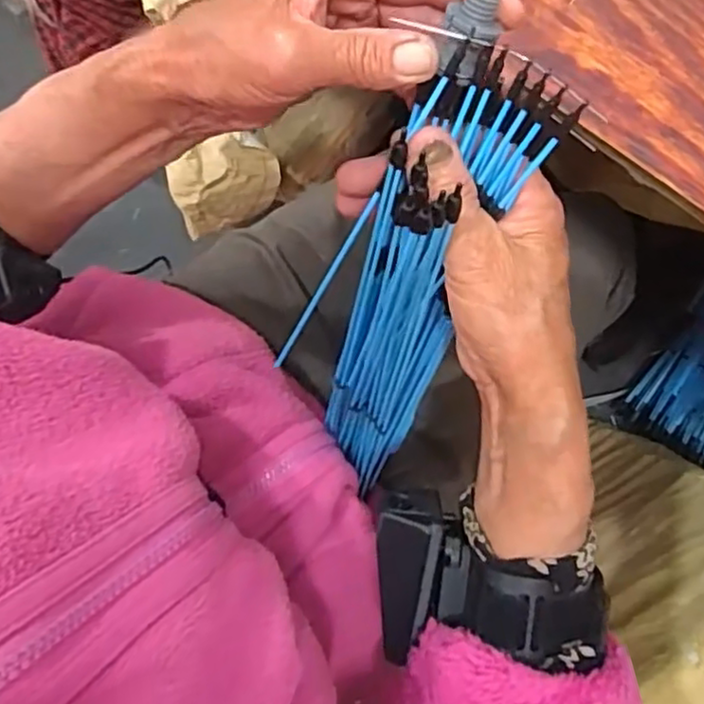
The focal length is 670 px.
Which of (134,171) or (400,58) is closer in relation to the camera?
(400,58)

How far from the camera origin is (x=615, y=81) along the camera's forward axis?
32.3cm

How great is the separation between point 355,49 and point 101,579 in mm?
200

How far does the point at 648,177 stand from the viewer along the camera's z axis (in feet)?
1.061

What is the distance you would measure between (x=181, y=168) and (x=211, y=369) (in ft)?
1.717

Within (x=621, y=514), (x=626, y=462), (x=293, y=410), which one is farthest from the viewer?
(x=626, y=462)

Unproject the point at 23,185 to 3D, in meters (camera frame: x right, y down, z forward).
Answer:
(-0.147, -0.081, 0.333)

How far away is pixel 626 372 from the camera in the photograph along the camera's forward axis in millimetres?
996

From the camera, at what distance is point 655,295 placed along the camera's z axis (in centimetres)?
97.8

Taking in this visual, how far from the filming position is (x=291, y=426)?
0.422 m

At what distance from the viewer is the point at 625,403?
1.008m

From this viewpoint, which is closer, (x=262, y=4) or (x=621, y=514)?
(x=262, y=4)

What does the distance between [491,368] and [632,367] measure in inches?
31.52

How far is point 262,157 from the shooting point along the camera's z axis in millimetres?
898

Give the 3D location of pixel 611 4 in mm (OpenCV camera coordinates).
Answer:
(142, -191, 324)

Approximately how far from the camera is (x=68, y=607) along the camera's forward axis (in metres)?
0.226

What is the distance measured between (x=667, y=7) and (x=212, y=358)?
330 millimetres

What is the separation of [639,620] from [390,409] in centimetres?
28.8

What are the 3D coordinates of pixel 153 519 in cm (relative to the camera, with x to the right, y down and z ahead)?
(-6.4, 5.4, 26.0)

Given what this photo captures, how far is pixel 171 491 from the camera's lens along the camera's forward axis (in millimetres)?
274

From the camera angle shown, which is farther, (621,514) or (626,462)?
(626,462)

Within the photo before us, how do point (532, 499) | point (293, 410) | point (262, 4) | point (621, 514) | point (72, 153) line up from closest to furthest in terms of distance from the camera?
1. point (262, 4)
2. point (532, 499)
3. point (72, 153)
4. point (293, 410)
5. point (621, 514)

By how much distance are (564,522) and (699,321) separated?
800 mm
